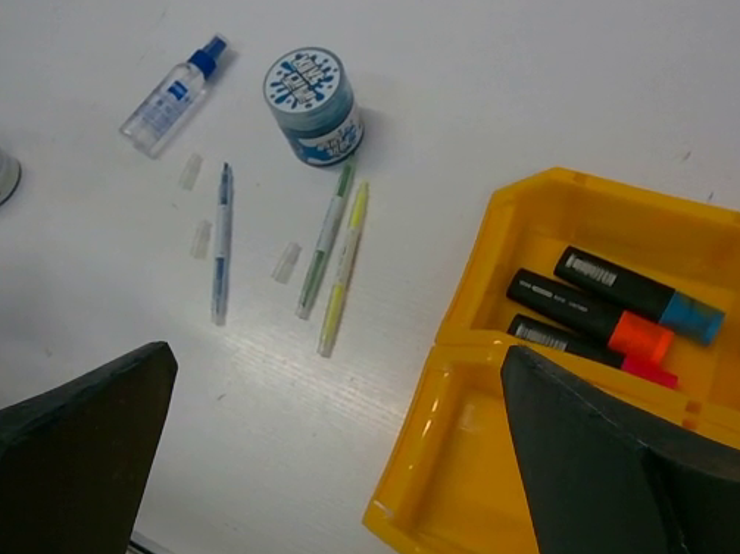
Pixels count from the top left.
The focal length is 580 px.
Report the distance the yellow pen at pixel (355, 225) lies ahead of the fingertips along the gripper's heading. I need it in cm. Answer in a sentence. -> Ignoring sideways offset, the yellow pen at pixel (355, 225) is ahead of the fingertips along the gripper's axis by 24.2 centimeters.
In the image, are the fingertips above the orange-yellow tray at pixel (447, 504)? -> Yes.
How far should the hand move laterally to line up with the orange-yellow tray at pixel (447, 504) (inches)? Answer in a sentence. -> The horizontal offset in the image from the tool tip to the orange-yellow tray at pixel (447, 504) is 2.5 inches to the right.
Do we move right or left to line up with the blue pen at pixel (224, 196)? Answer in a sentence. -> From the hand's current position, the blue pen at pixel (224, 196) is to the left.
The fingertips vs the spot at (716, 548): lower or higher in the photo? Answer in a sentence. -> The fingertips are higher in the photo.
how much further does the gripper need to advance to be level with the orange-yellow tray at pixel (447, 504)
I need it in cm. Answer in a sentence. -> Projected onto the approach axis, the distance from the fingertips to the orange-yellow tray at pixel (447, 504) comes to 4.8 centimeters.
